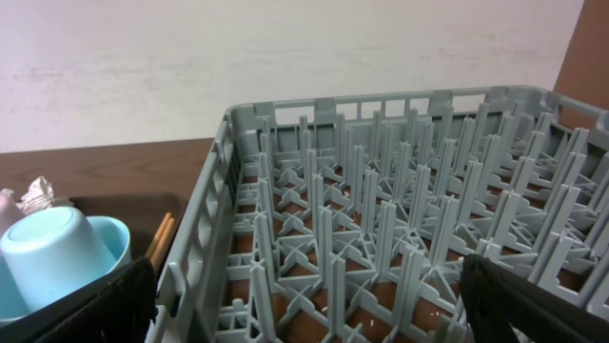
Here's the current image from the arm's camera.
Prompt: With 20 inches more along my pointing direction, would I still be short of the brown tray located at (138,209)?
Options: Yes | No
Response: No

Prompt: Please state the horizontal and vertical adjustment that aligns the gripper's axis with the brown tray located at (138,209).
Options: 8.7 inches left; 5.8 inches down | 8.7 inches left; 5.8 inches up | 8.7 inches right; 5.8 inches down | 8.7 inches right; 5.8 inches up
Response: 8.7 inches left; 5.8 inches down

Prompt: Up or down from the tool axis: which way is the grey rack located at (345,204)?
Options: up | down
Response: down

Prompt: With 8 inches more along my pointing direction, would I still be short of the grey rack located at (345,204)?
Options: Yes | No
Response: Yes

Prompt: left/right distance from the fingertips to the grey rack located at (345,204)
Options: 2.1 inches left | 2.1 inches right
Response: 2.1 inches right

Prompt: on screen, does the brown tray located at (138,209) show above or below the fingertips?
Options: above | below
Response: above

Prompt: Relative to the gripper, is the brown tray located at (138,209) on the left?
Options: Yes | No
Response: Yes

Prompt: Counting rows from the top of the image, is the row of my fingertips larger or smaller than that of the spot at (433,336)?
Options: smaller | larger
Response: smaller

